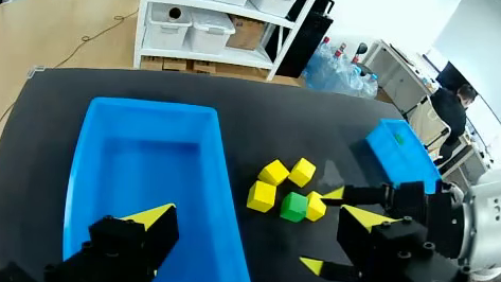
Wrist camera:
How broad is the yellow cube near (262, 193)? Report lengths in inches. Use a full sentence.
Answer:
Measured across, the yellow cube near (262, 193) comes to 1.5 inches.
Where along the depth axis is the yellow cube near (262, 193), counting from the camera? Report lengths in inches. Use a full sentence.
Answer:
Seen from the camera, the yellow cube near (262, 193) lies at a depth of 11.4 inches.
